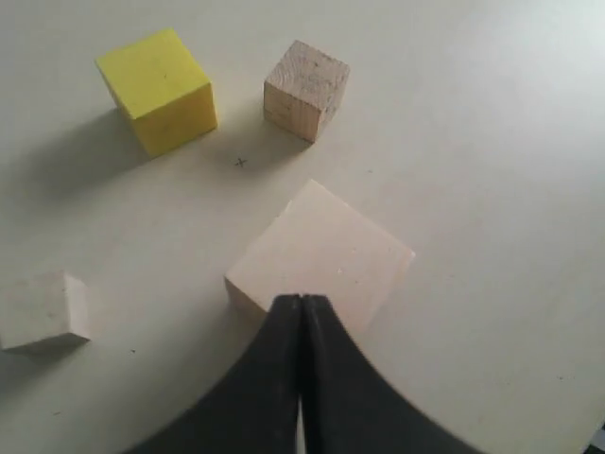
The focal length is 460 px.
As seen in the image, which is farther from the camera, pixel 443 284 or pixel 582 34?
pixel 582 34

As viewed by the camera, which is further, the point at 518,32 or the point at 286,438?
the point at 518,32

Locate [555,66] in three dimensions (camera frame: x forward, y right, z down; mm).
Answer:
(440, 238, -130)

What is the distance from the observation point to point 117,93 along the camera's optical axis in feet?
1.045

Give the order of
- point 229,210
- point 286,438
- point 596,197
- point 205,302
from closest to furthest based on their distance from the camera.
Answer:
point 286,438
point 205,302
point 229,210
point 596,197

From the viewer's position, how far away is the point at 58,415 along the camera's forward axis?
291mm

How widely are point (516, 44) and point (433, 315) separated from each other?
0.279 meters

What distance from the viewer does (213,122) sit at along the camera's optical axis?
0.372m

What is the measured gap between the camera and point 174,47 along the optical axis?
337mm

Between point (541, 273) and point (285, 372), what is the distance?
1.098ft

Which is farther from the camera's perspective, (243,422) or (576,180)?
(576,180)

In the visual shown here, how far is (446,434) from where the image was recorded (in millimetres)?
64

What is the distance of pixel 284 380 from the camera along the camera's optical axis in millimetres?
78

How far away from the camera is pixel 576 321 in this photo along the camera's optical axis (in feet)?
1.136

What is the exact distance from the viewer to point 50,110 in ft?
1.233

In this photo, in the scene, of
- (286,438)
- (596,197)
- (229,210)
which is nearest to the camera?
(286,438)

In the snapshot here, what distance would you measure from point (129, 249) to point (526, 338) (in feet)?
0.959

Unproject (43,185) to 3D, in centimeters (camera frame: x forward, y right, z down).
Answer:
(35.0, -19.1, -1.5)

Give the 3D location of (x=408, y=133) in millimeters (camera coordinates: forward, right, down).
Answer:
(397, 92, -61)

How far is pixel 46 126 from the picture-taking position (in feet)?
1.213

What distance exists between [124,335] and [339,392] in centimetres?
27.5

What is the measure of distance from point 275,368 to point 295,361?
0.011 m

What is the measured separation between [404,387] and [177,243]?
0.188m
